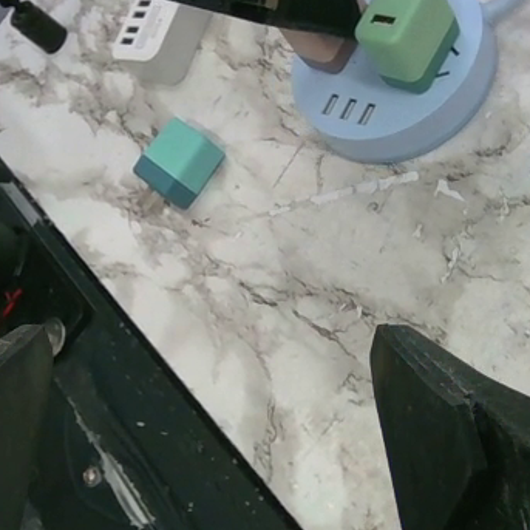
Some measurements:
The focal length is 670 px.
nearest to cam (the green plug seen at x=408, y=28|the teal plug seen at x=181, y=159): green plug
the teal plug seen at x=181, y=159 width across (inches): 1.7
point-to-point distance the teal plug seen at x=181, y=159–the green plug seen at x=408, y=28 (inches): 6.5
